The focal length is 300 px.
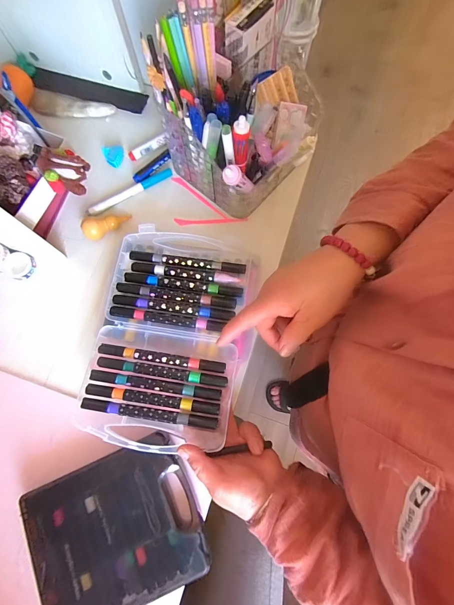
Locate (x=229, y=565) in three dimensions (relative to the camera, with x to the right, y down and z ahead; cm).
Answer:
(0.4, 36.2, 41.3)

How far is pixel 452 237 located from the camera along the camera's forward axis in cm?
19.6

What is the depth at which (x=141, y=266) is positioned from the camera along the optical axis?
0.38 metres

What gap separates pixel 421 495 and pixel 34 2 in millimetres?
666

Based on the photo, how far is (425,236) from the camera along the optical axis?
223mm

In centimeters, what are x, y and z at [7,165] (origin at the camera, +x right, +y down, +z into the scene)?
(-25.6, -15.9, 34.9)

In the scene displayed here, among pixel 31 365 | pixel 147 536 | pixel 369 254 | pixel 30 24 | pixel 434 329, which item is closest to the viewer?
pixel 434 329

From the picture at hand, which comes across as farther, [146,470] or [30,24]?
[30,24]

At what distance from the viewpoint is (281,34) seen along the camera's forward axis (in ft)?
1.21

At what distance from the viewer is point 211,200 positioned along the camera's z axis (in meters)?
0.44

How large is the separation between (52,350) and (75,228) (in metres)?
0.17

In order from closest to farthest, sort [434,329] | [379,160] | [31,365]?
1. [434,329]
2. [31,365]
3. [379,160]

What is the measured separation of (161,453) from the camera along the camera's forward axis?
0.993 ft

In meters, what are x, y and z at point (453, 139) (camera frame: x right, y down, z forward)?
(0.187, -0.135, 0.248)

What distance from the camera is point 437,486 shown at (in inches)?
5.92

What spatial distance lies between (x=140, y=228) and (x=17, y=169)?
153mm

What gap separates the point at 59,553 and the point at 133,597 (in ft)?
0.29

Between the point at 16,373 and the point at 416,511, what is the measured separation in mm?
432

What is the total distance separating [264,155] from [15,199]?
0.948 feet

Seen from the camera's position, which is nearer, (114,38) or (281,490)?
(281,490)

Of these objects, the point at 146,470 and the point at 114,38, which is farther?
the point at 114,38

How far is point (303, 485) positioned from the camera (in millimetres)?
285

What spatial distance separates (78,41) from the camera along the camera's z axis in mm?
437
